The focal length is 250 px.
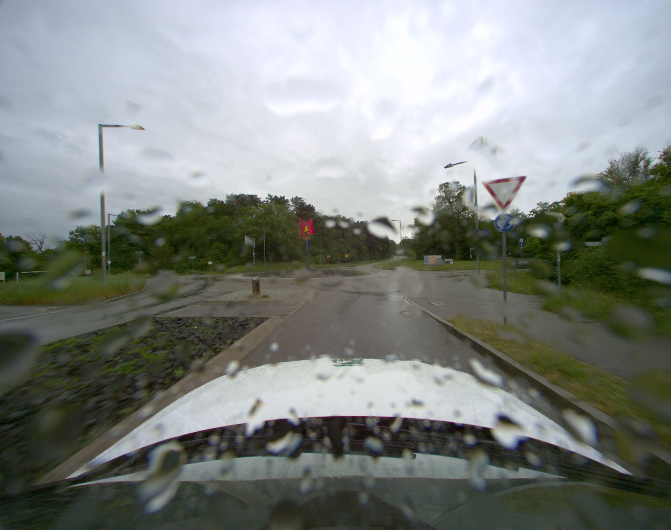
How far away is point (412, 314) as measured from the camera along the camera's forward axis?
7429 mm

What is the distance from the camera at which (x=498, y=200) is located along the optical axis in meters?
5.55

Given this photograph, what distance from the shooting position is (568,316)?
779 centimetres

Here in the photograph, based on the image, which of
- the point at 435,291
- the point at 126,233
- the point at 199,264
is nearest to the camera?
the point at 435,291

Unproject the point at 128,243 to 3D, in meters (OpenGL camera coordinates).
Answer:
(-52.15, 4.75, -61.94)

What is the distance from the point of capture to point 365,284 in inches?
678

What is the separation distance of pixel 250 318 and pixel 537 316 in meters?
7.74

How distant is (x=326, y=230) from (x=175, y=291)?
2462 inches

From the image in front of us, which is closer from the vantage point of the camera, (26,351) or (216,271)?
(26,351)

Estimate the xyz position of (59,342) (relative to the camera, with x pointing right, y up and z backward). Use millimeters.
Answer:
(-5013, -1396, -4490)

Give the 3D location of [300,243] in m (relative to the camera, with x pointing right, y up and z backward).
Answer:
(-9.76, 4.87, -62.14)

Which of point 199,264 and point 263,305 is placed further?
point 199,264

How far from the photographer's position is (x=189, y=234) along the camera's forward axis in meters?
60.2

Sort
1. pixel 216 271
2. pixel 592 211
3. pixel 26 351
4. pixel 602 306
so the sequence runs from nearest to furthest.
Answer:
pixel 26 351 → pixel 602 306 → pixel 592 211 → pixel 216 271

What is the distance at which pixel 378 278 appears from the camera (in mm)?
22499

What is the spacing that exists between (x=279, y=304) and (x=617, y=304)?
1042cm

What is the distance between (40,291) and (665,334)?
65.8 ft

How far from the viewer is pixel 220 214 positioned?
68.4 m

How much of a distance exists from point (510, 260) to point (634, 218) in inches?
1767

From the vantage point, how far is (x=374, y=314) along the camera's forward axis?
7548mm

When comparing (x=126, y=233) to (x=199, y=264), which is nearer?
(x=199, y=264)

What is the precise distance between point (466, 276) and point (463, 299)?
42.2 ft

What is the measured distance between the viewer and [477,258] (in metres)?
69.3
